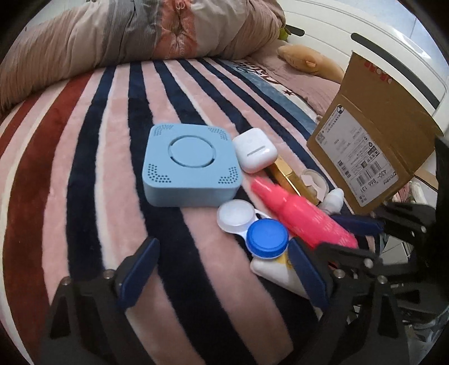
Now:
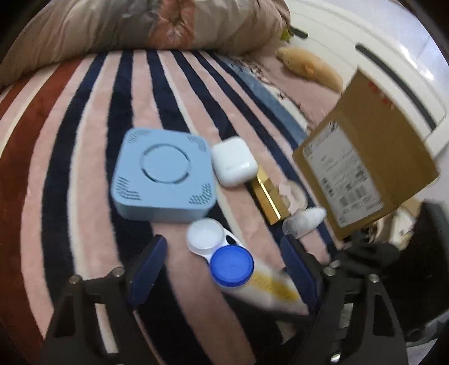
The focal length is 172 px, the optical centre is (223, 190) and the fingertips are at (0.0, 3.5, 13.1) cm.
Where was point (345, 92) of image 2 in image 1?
[345, 76]
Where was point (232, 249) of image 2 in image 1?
[266, 221]
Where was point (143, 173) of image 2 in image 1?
[172, 160]
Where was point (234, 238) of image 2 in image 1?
[264, 215]
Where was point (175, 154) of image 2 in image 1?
[200, 143]
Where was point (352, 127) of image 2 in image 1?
[356, 107]
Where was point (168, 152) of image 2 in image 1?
[193, 142]
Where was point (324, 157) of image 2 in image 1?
[336, 140]
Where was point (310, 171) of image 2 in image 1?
[325, 156]
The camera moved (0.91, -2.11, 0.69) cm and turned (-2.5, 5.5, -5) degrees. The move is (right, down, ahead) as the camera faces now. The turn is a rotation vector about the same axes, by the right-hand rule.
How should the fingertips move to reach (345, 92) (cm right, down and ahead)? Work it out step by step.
In image 1: (345, 76)
Lens distortion: too large to triangulate
Estimated depth ≈ 14.6 cm
Right of the camera ≈ 14.9 cm
Down from the camera ≈ -11.9 cm
From the fingertips = (right, down, depth) − fingertips = (14.9, -11.9, 14.6) − (0.0, 3.5, 13.1) = (14.9, -15.4, 1.5) cm
Would closing now pinch that exact spot? no
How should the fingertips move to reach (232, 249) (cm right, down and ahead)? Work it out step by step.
In image 1: (266, 221)
Lens distortion: small
Corrected for the turn = (266, 221) rotated by (2.5, -5.5, 5) degrees = (246, 216)
Parallax in y = 216 − 249 = -33 px
Pixels from centre = 216 − 190 = 26 px
Depth = (focal length × move down − pixels from centre × move ahead) / parallax = (172 × (-2.11) − 26 × 0.69) / (-33) = (-362.92 − 17.94) / (-33) = -380.86 / (-33) = 11.5 cm
Right of the camera ≈ 0.6 cm
Down from the camera ≈ 4.1 cm
From the fingertips = (right, down, depth) − fingertips = (0.6, 4.1, 11.5) − (0.0, 3.5, 13.1) = (0.6, 0.6, -1.6) cm
Would closing now pinch that exact spot? yes
